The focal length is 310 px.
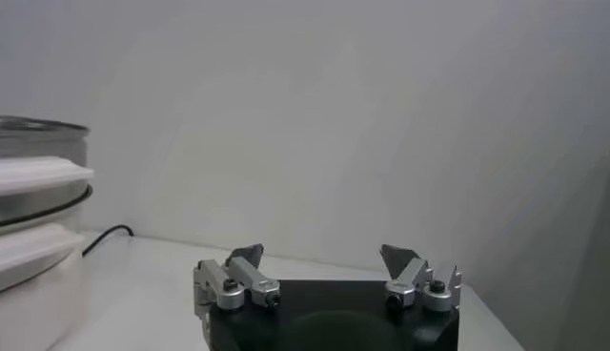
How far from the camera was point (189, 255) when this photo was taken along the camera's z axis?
0.561 meters

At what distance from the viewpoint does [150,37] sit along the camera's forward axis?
559 millimetres

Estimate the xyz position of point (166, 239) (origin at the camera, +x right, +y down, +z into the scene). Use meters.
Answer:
(-0.279, 0.124, 0.610)

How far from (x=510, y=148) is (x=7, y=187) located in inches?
24.29

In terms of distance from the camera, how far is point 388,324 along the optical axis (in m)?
0.133

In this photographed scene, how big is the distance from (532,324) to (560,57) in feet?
1.493

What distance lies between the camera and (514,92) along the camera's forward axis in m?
0.497

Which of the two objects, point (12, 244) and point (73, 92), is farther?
point (73, 92)

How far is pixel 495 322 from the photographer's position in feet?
1.472

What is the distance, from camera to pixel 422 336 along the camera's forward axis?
12.7 cm

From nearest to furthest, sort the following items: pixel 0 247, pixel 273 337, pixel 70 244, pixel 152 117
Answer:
1. pixel 273 337
2. pixel 0 247
3. pixel 70 244
4. pixel 152 117

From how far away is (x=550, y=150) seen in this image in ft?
1.653

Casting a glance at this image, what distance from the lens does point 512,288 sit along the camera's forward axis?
0.547 m

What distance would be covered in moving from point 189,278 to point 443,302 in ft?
1.403

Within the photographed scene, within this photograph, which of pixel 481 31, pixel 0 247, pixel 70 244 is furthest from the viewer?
pixel 481 31

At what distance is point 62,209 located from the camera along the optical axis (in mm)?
288

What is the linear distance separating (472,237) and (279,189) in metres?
0.349

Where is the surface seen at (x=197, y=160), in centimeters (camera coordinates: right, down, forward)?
(-20.6, -3.0, 57.9)

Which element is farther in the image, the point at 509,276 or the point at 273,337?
the point at 509,276

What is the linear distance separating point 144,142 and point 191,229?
18.6 centimetres

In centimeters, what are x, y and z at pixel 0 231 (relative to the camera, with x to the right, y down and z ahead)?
(-23.5, 4.1, 23.7)

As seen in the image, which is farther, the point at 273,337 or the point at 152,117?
the point at 152,117

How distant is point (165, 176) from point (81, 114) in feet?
0.662
